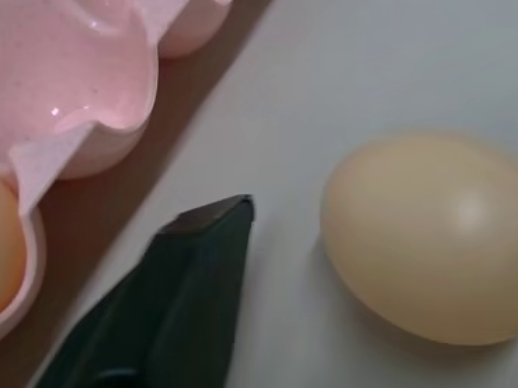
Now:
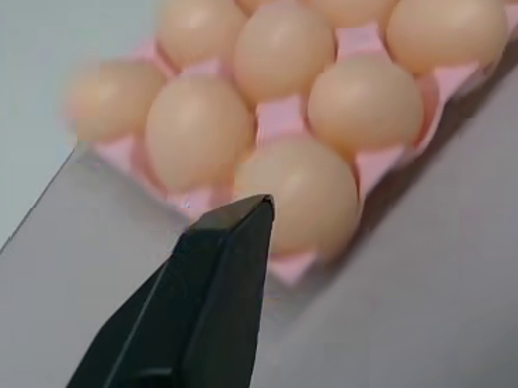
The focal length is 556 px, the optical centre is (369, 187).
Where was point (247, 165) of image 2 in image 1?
out of view
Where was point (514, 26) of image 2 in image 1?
[169, 30]
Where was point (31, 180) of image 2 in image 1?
out of view
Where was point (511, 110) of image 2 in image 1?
[211, 161]
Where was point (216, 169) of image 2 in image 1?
out of view
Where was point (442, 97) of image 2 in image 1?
[33, 201]
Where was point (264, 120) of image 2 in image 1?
out of view
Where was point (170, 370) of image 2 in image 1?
on the gripper
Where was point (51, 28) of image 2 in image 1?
out of view
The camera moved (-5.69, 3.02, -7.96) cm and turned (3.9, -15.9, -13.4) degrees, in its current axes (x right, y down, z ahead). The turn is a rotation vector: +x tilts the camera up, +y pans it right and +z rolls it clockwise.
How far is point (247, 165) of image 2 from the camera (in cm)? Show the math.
Same point in image 1: out of view, so can't triangulate
Depth ≈ 17.0 cm
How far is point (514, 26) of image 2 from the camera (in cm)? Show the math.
Same point in image 1: (169, 30)
Lens distortion: small
Corrected for the turn = (169, 30) rotated by (-3.9, 15.9, 13.4) degrees = (366, 55)
Parallax in x = 366 - 514 = -148 px
Pixels from centre = 366 - 369 = -3 px
Depth = (focal length * move right - pixels from centre * move ahead) / parallax = (556 * (-5.69) - (-3) * (-7.96)) / (-148) = (-3163.64 - 23.88) / (-148) = -3187.52 / (-148) = 21.5 cm
